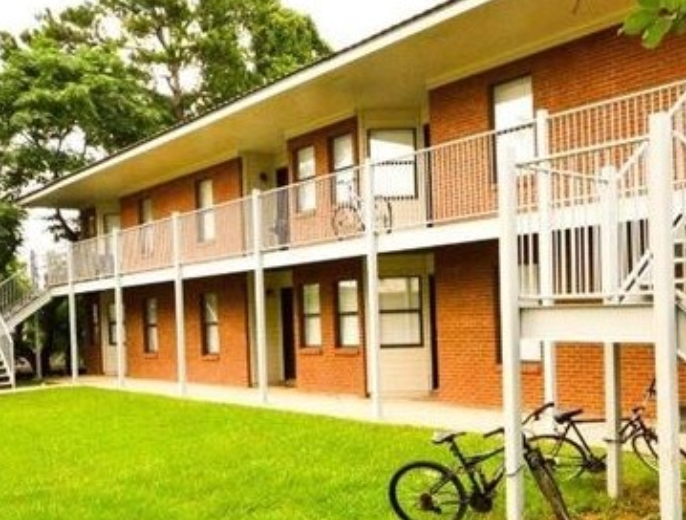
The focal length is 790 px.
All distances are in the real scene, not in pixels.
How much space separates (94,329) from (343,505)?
75.2ft

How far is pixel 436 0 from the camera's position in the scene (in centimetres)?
1186

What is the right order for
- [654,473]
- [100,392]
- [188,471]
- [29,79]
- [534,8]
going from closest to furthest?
[654,473] → [188,471] → [534,8] → [100,392] → [29,79]

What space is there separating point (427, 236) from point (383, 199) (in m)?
2.04

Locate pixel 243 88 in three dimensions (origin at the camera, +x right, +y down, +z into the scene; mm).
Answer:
(-4093, -7512, 37348)

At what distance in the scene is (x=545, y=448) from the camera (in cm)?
853

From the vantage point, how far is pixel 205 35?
123 feet

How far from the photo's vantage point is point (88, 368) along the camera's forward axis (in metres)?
28.4

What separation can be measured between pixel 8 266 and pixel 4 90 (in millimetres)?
7065

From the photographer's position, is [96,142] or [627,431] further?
[96,142]

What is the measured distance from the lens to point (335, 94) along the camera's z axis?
1580 cm

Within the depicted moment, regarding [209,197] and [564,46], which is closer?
[564,46]

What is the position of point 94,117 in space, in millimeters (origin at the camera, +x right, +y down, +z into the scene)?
(-8392, -4891, 30535)

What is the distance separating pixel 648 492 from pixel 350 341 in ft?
34.0

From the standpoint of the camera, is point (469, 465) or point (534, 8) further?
point (534, 8)

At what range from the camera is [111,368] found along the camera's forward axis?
88.5 ft

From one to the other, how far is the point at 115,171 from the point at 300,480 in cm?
1674

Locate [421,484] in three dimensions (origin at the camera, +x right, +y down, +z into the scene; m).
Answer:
(0.78, 2.20, 7.56)

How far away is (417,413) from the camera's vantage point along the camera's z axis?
12.6 metres

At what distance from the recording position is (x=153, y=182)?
25154 mm

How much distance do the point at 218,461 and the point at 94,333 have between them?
20.0m

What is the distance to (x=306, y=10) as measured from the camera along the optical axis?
38.9 meters

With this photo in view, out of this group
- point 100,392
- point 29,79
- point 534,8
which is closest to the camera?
point 534,8
